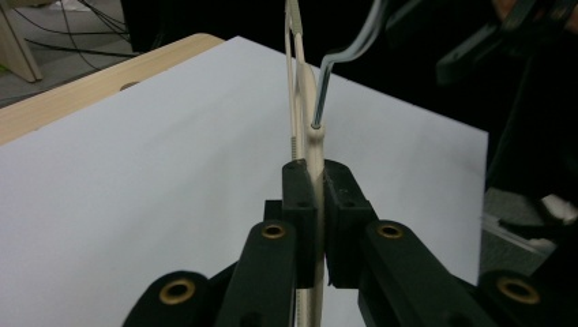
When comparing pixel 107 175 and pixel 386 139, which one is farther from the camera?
pixel 386 139

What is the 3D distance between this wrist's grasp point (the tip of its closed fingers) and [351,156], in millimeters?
298

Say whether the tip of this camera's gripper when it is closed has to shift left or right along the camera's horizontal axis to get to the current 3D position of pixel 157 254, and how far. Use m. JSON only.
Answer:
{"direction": "left", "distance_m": 0.127}

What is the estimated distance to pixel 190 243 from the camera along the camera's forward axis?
0.903 feet

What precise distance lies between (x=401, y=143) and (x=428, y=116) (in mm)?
116

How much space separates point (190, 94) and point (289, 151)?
0.589 feet

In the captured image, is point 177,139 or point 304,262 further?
point 177,139

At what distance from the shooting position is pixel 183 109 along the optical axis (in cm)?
41.3

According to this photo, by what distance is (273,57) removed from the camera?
0.57 m

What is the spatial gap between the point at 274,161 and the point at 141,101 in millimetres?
211

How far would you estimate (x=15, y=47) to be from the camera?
4.354 feet

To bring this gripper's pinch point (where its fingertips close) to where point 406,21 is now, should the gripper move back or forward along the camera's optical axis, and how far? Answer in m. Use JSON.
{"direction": "forward", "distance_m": 0.122}

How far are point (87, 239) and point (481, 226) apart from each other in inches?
16.61

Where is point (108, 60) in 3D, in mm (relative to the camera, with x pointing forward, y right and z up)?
(1673, -1030, 587)

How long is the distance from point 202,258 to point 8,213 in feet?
0.59

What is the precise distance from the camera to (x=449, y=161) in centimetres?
43.1

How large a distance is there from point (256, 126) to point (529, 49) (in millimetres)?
300

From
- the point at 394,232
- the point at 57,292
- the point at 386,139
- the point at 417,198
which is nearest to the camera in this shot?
the point at 394,232

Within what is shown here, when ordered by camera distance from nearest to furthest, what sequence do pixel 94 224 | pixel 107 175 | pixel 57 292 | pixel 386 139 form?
pixel 57 292 < pixel 94 224 < pixel 107 175 < pixel 386 139

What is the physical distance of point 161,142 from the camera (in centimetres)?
36.1

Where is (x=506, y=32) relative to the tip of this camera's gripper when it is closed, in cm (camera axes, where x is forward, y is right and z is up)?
(7.5, 13.0, 9.2)

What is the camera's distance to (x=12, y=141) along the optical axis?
0.33m

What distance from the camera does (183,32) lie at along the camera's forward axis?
135.8 centimetres

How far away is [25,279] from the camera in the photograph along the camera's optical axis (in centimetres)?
23.1

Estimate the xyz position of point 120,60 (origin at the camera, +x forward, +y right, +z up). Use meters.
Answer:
(1.671, -0.959, 0.586)

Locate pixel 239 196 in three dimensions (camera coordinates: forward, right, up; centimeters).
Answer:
(32.2, -5.4, -3.6)
